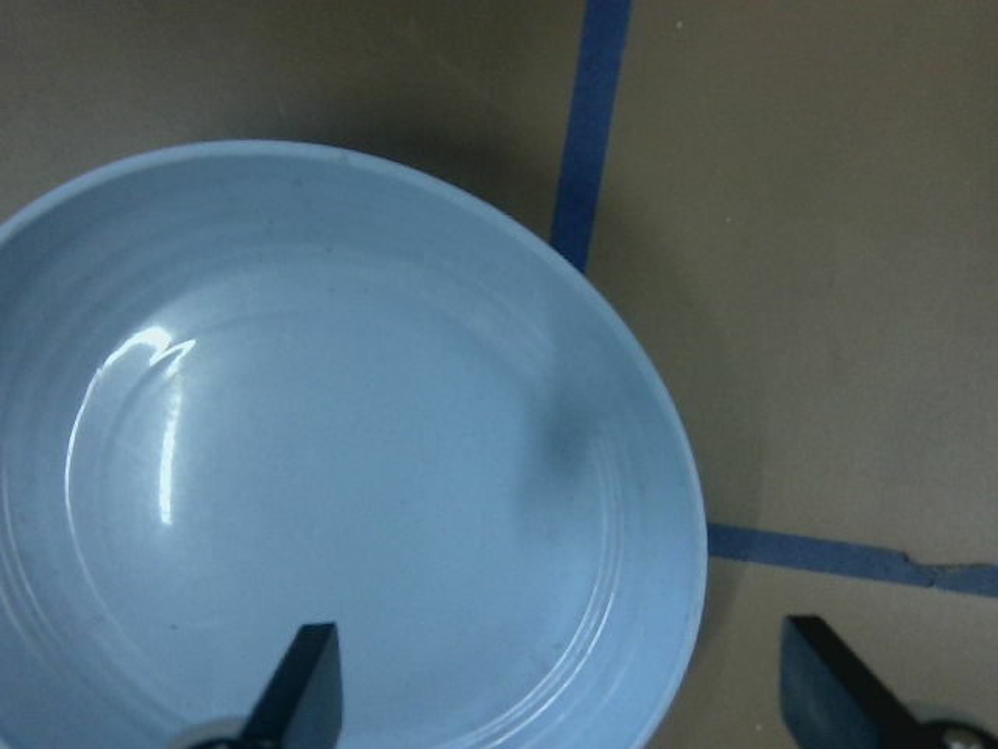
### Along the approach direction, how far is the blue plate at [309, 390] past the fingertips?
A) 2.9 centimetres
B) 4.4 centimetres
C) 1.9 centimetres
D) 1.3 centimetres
A)

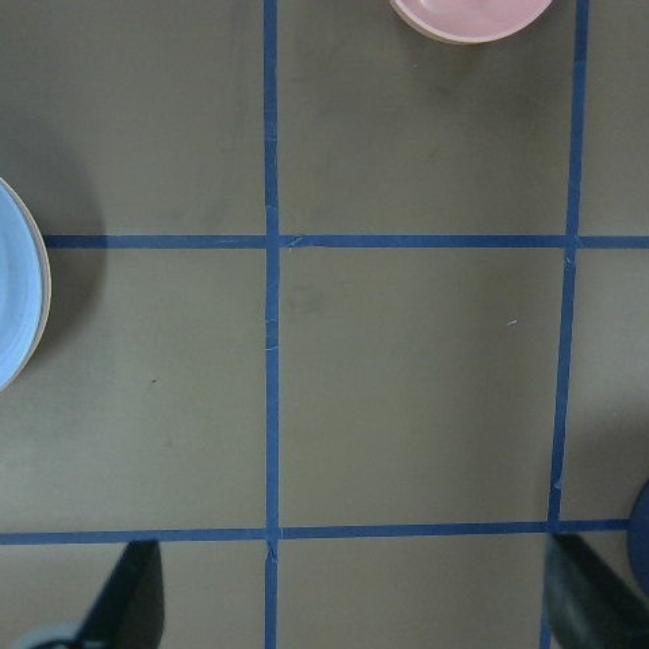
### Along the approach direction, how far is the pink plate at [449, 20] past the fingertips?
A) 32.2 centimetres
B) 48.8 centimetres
A)

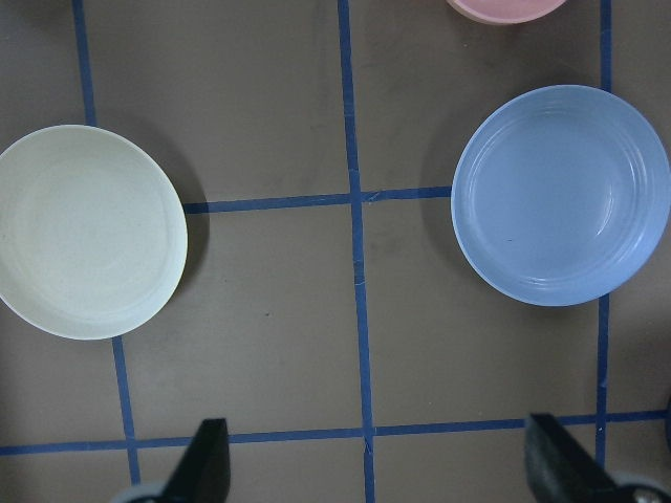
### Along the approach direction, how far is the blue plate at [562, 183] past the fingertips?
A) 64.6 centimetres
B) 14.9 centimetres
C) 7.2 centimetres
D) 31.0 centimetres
D)

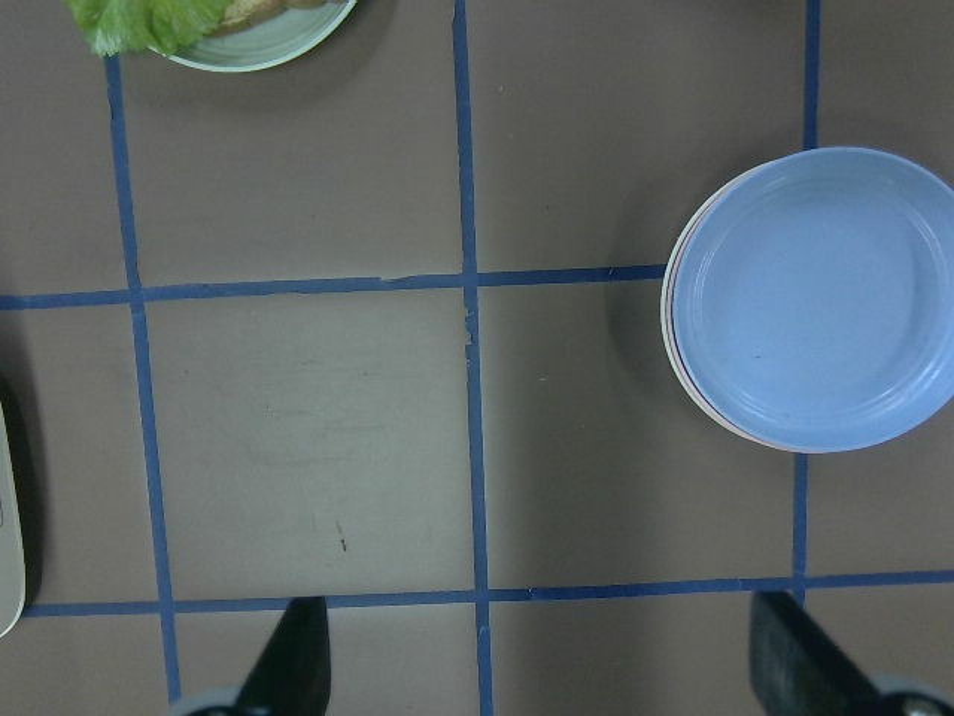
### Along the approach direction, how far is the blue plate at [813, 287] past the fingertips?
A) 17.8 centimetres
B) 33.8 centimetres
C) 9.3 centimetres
B)

